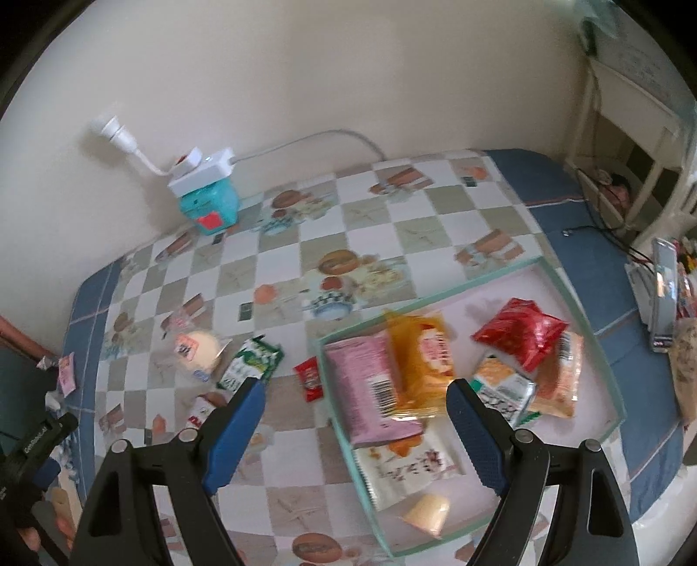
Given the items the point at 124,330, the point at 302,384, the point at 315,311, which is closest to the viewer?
the point at 302,384

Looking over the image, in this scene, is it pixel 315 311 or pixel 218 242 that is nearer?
pixel 315 311

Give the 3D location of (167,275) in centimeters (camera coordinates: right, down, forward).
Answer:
(-33.4, -5.6, 39.6)

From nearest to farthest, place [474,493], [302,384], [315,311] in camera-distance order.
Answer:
[474,493] < [302,384] < [315,311]

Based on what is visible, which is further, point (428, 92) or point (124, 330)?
point (124, 330)

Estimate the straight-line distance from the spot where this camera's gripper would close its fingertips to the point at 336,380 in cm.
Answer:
11.8

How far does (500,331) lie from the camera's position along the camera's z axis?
9.46 inches

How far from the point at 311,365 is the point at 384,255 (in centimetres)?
16.4

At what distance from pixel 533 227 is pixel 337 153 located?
0.341 meters

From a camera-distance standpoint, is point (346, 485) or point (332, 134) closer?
point (346, 485)

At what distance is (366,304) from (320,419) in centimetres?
13.8

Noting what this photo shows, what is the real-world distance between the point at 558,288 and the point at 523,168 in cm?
28.3

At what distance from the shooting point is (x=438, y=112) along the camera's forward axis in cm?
35.6

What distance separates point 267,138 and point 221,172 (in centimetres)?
9.9

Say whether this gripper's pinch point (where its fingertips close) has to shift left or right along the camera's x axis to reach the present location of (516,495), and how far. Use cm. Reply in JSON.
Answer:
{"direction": "right", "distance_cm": 4.0}

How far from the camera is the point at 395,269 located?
32.3 centimetres

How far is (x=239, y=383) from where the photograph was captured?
0.260 meters

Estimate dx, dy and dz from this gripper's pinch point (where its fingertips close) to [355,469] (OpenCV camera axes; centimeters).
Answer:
(0.1, 11.0, 8.0)

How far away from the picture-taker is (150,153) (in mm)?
301

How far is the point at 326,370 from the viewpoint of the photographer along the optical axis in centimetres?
25.1

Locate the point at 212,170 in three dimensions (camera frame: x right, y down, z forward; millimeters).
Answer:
(-207, -200, 318)

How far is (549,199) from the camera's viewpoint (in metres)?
0.343

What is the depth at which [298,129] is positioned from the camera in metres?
0.355

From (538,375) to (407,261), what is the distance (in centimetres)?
20.4

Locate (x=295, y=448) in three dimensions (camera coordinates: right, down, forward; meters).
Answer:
(-0.059, 0.147, 0.245)

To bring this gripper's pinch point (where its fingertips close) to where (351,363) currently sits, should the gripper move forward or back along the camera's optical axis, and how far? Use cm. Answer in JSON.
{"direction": "forward", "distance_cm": 10.9}

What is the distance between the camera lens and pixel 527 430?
0.220ft
